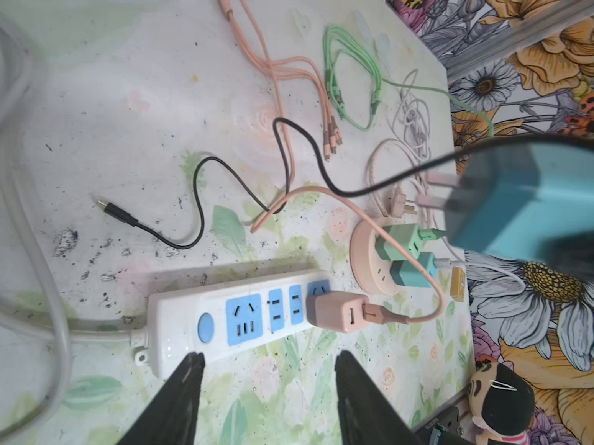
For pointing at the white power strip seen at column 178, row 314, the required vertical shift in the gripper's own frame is down.
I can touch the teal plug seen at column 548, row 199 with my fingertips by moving 9.2 centimetres right, 5.6 centimetres up and 1.6 centimetres forward.
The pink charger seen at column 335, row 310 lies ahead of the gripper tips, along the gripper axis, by 10.7 centimetres.
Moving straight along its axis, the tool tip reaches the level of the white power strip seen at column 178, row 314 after 7.5 centimetres.
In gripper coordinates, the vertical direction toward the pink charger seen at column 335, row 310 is down.
